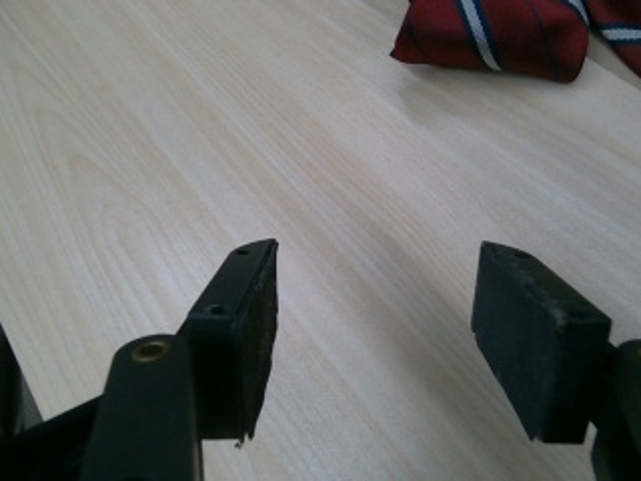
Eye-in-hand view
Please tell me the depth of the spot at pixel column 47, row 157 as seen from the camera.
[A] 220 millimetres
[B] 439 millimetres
A
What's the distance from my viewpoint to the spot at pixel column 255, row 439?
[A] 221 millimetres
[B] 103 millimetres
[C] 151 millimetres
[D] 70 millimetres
C
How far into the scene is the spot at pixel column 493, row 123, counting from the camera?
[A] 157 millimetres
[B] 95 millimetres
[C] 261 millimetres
A
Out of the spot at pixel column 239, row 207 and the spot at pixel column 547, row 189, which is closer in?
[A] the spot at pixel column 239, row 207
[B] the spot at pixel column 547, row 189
B
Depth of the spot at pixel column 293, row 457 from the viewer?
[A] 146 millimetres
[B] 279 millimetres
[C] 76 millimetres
A
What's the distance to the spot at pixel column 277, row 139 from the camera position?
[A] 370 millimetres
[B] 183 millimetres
B
